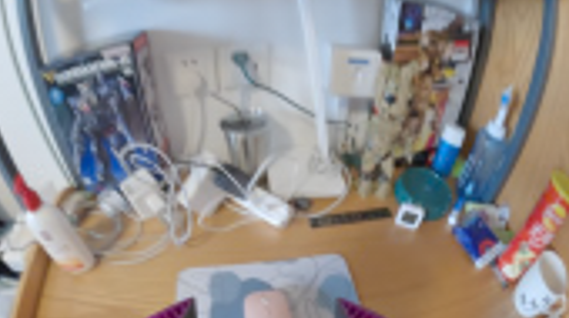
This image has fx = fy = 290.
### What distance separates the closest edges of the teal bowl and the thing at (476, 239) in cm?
approximately 4 centimetres

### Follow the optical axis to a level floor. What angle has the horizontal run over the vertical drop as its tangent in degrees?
approximately 52 deg

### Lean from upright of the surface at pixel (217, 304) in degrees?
approximately 89 deg

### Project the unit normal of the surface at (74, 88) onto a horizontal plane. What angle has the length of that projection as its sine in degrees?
approximately 90 deg

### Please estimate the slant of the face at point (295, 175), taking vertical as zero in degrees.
approximately 90 deg

